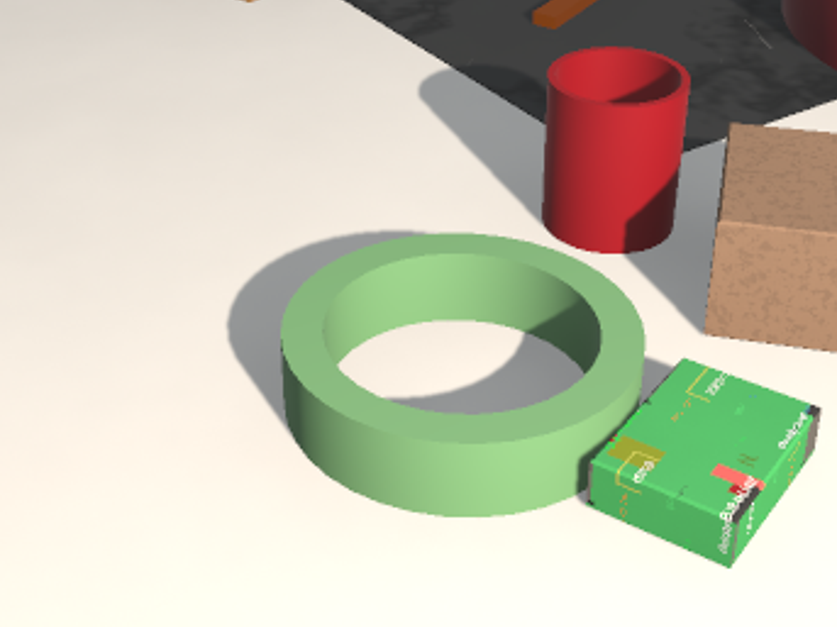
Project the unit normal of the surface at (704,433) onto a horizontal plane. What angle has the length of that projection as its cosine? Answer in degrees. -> 90
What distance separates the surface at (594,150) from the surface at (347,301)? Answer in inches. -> 3.8
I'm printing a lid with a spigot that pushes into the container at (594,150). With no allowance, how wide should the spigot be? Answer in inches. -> 1.6
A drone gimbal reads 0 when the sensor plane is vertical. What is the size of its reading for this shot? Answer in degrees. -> 35
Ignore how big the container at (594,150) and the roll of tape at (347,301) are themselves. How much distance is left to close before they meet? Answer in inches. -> 1.5
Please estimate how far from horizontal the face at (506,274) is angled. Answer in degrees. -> 89
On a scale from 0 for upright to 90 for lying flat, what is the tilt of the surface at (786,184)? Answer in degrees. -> 90
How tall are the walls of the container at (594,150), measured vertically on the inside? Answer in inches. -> 1.9
